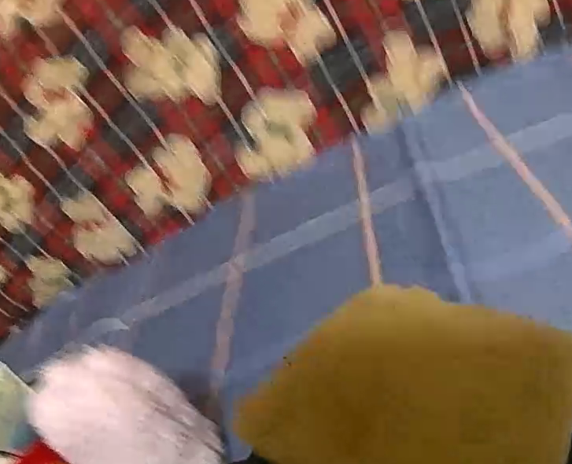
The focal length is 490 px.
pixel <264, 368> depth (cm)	21.8
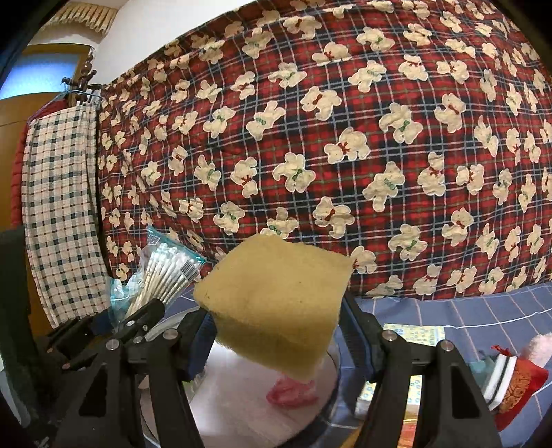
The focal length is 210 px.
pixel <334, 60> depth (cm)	29.1
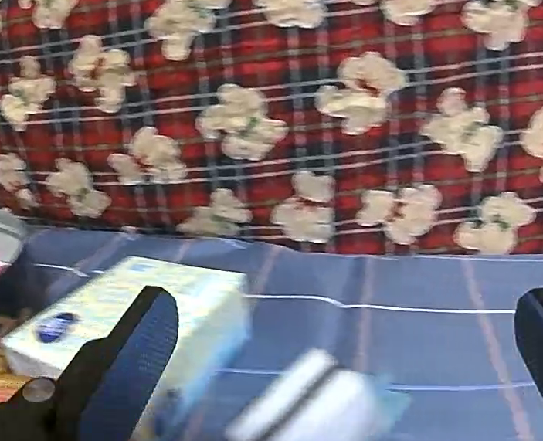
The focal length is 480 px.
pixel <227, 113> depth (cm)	42.3
